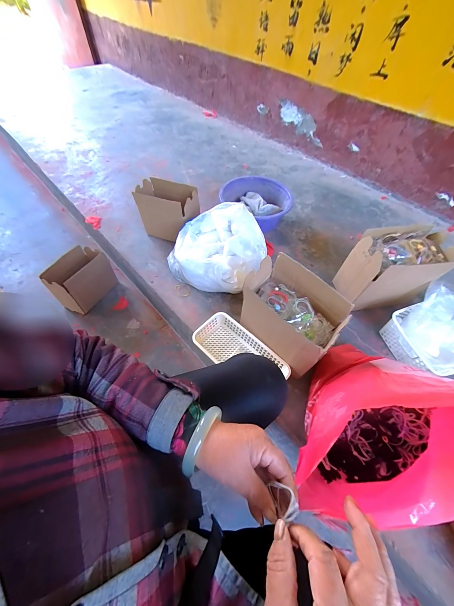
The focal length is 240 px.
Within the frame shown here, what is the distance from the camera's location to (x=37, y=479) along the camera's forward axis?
0.544 ft

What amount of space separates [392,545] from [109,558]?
60.5cm

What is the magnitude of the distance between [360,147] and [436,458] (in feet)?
4.178

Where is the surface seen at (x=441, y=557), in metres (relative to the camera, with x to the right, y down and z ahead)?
(0.427, 0.505, 0.470)

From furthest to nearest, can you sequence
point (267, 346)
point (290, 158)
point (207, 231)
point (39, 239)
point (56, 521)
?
1. point (290, 158)
2. point (39, 239)
3. point (207, 231)
4. point (267, 346)
5. point (56, 521)

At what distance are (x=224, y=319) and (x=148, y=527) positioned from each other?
1.758 feet

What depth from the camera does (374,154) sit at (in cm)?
111.5

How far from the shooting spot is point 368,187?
121.5 centimetres

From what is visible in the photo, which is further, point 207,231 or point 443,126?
point 443,126

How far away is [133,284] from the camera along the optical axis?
103.5cm

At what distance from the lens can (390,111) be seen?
0.993 metres

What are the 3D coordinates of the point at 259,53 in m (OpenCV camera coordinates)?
(0.164, -1.262, 1.197)

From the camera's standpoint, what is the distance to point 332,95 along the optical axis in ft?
3.583

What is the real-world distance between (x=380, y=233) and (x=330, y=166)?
80.8cm

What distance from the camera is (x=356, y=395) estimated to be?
409 millimetres

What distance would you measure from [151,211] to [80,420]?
78.4cm

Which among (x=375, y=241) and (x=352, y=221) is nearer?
(x=375, y=241)

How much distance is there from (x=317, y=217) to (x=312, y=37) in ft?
2.480

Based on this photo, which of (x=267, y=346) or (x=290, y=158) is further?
(x=290, y=158)

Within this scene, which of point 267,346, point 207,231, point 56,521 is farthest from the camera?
point 207,231

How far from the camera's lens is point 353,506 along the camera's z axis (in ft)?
0.666

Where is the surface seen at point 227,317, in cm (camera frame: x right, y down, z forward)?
(0.3, 4.2, 71.2)

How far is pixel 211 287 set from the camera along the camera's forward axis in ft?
2.478
